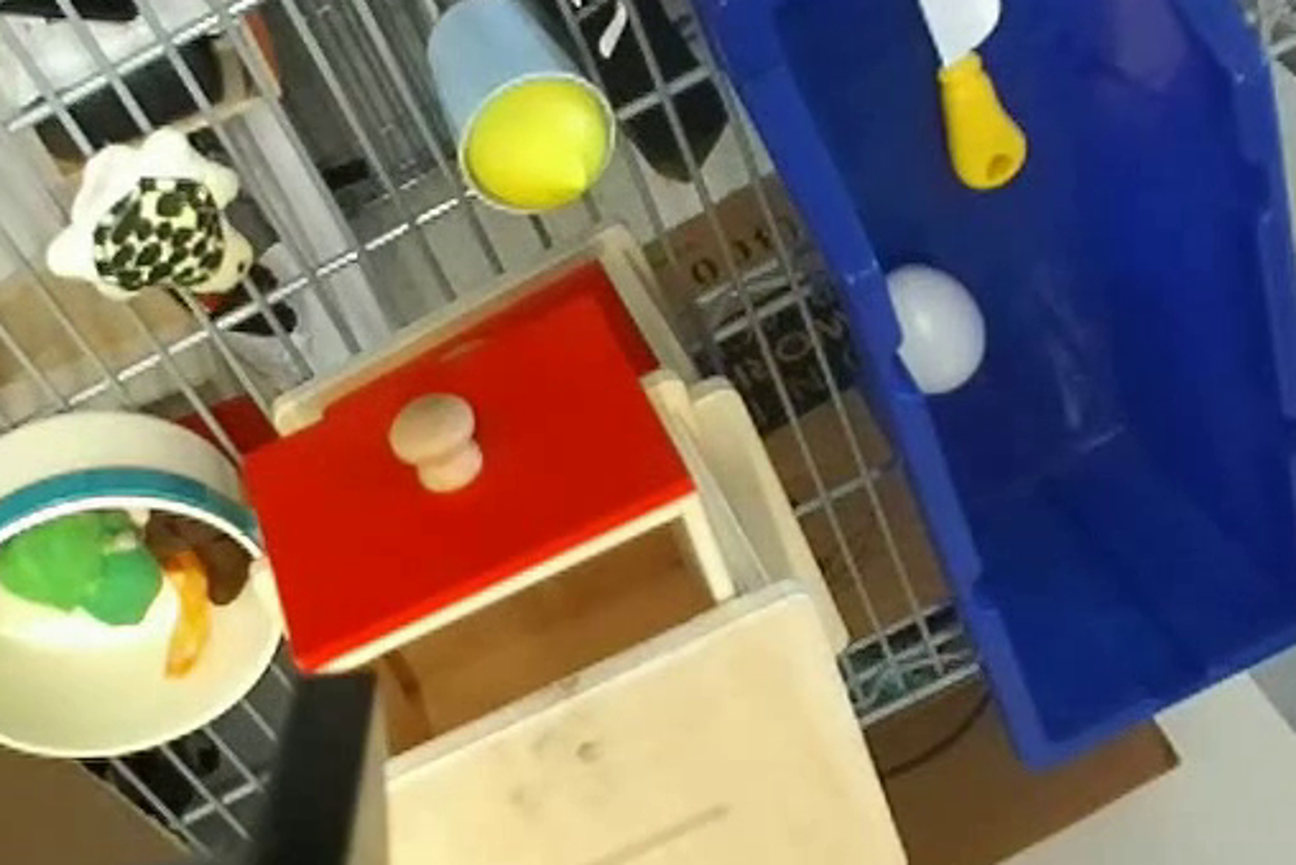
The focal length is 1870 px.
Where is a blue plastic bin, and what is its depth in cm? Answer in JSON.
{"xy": [1134, 514], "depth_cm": 76.5}
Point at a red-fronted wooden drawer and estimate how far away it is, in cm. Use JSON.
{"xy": [506, 514], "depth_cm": 49.3}
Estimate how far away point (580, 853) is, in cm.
53.9
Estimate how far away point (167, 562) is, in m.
0.695
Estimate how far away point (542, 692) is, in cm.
50.4
